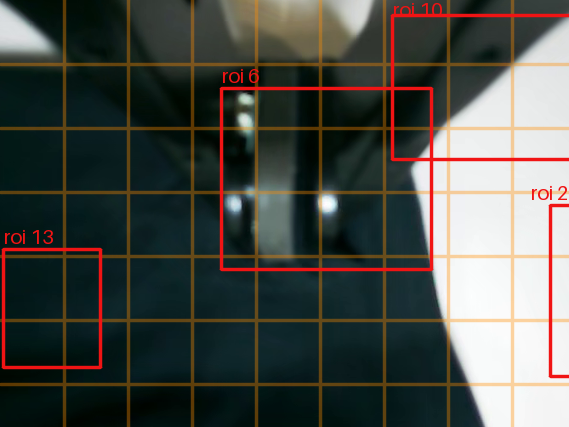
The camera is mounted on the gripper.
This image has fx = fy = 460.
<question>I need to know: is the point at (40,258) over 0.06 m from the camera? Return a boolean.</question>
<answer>true</answer>
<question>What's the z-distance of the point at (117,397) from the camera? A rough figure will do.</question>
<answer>approx. 0.13 m</answer>
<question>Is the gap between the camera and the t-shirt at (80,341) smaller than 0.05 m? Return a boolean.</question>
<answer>false</answer>
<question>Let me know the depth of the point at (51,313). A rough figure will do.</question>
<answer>approx. 0.13 m</answer>
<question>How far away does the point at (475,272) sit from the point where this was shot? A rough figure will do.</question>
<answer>approx. 0.15 m</answer>
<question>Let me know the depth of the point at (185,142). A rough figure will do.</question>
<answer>approx. 0.08 m</answer>
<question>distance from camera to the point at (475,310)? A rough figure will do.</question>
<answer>approx. 0.15 m</answer>
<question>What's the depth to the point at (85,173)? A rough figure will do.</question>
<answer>approx. 0.12 m</answer>
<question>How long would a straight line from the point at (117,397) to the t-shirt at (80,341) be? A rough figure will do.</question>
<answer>approx. 0.02 m</answer>
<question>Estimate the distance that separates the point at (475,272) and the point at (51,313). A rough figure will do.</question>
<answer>approx. 0.13 m</answer>
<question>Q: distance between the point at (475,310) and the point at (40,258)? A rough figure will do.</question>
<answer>approx. 0.13 m</answer>
